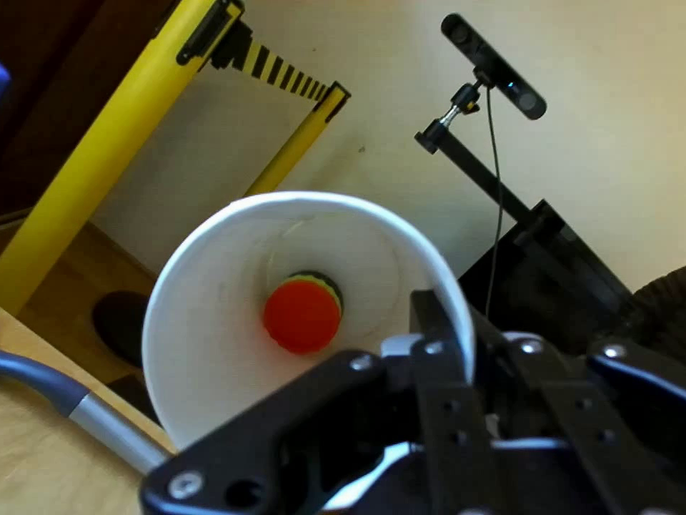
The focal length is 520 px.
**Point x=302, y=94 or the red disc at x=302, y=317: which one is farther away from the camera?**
point x=302, y=94

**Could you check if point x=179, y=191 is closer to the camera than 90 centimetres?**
No.

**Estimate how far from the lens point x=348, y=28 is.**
It's roughly 198.5 centimetres from the lens.

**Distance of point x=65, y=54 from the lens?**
Looks like 158.6 centimetres.

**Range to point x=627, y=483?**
Roughly 7.5 centimetres from the viewpoint.

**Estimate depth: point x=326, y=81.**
205.0 centimetres from the camera.

